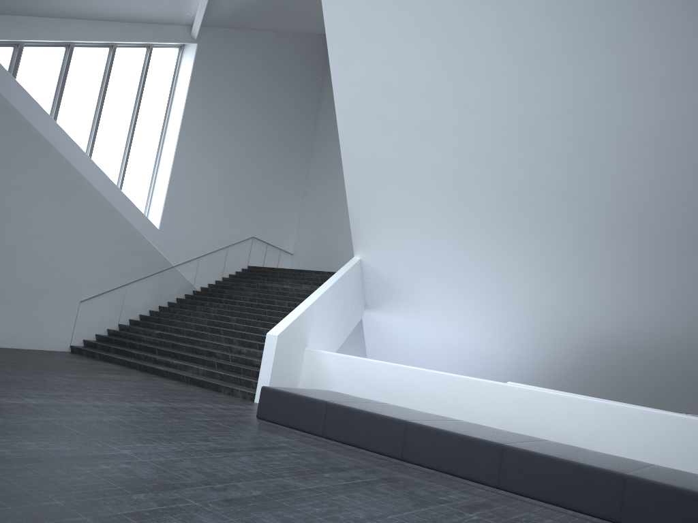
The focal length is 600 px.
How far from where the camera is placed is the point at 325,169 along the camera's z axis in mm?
25575

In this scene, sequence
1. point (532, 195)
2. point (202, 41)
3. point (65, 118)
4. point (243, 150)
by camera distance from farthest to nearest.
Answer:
1. point (243, 150)
2. point (202, 41)
3. point (65, 118)
4. point (532, 195)

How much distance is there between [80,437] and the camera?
587cm

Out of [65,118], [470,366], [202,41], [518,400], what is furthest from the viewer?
[202,41]

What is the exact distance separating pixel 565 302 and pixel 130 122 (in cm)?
1248

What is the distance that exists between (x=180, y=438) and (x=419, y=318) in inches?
427

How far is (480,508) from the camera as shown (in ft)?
18.6

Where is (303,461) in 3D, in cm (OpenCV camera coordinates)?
(-49, 214, 647)

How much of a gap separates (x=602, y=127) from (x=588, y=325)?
15.2ft

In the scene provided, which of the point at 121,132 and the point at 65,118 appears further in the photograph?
the point at 121,132

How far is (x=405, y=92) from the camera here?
38.5 ft

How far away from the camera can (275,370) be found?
11.2 metres

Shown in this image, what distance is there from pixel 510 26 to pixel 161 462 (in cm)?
794

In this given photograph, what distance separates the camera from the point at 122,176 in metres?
16.8

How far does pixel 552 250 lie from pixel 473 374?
19.5 ft

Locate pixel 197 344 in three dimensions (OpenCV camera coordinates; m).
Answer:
(-3.64, 1.99, 14.49)

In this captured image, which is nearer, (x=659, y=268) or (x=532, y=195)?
(x=659, y=268)

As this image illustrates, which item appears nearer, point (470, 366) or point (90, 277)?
point (90, 277)

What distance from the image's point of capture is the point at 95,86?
51.8ft

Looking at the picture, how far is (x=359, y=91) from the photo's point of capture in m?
12.6

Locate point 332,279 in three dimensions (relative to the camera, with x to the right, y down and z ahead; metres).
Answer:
(-0.39, 0.44, 14.72)

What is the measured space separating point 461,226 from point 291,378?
486 centimetres

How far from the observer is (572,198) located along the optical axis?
10.7 meters
